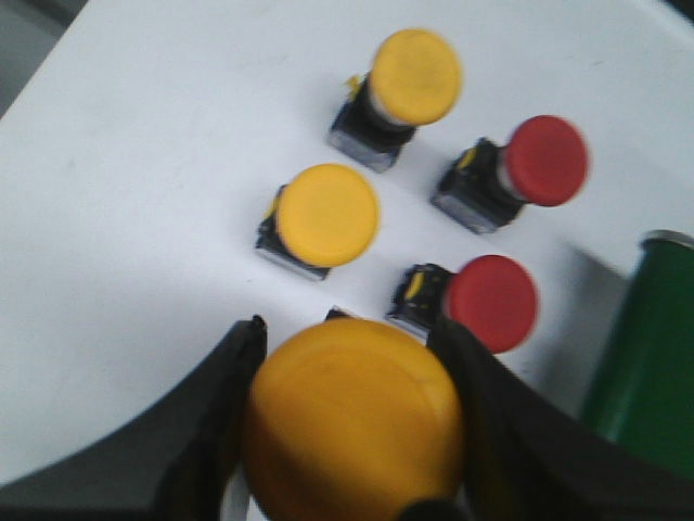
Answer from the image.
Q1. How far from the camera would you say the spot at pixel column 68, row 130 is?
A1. 9.5 in

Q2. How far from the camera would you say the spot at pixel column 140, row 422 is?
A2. 3.1 in

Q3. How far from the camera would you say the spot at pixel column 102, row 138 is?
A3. 9.7 in

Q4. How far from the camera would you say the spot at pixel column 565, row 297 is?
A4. 11.7 in

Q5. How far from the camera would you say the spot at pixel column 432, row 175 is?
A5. 11.3 in

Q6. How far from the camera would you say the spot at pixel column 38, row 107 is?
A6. 9.5 in

